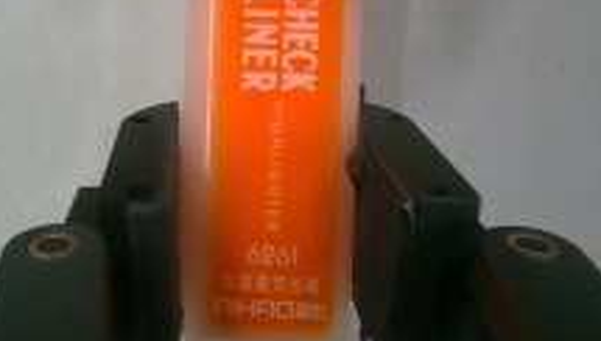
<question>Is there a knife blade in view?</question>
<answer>No</answer>
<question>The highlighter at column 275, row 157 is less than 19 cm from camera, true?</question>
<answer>Yes</answer>
